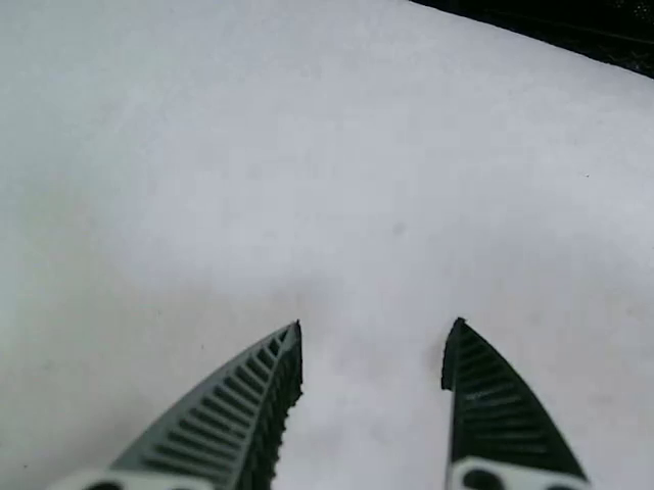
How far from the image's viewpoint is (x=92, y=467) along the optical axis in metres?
0.16

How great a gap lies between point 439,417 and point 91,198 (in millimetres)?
177

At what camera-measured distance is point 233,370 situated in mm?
106

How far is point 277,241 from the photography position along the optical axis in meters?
0.21

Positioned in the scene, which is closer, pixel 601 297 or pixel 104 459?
pixel 104 459

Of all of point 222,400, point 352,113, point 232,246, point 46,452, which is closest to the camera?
point 222,400

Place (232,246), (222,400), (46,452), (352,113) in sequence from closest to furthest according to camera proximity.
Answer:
(222,400) → (46,452) → (232,246) → (352,113)

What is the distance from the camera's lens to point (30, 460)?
0.520 feet

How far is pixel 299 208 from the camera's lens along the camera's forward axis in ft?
0.71

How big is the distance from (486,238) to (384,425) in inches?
3.93

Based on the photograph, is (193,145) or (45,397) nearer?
(45,397)

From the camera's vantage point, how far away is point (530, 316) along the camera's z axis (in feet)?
0.66

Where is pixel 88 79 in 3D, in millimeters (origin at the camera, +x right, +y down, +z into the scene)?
(-126, -89, 245)

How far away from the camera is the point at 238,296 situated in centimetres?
19.4

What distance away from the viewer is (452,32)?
0.948 feet

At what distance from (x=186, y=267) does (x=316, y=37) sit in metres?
0.16

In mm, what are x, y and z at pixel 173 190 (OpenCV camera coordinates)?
(-72, -26, 217)

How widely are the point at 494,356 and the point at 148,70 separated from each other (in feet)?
0.76

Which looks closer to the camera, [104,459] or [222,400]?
[222,400]

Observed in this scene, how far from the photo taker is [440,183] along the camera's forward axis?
232 millimetres

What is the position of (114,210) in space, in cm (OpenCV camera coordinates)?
(-9.6, -1.6, 20.9)

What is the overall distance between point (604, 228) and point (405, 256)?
103 millimetres

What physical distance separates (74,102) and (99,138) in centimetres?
2.9
